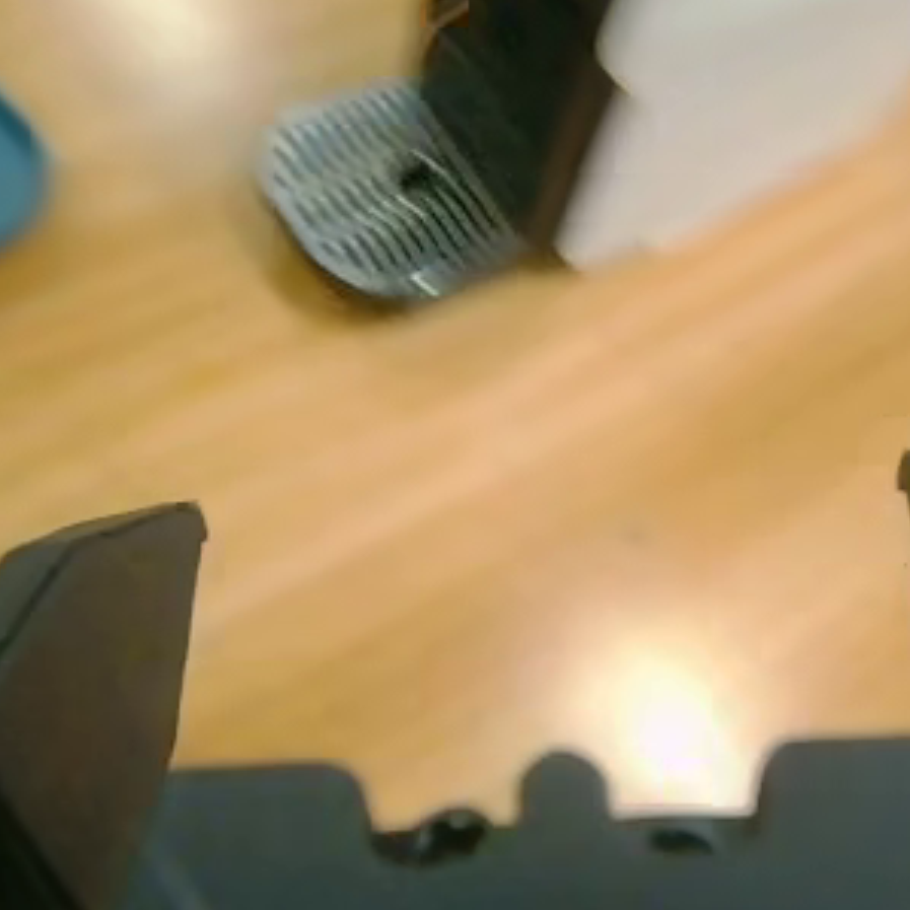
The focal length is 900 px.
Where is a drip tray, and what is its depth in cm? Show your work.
Location: (378, 196)
Edge pixels: (314, 105), (448, 294)
Size in pixels = √((448 − 314)² + (294 − 105)²) = 232 px
True size ≈ 8.6 cm
Distance from the camera = focal length × true size / size in pixels = 900 × 8.6 / 232 = 33.4 cm
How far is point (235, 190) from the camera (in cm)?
34.4
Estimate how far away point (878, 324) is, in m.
0.404
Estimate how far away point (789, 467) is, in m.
0.370
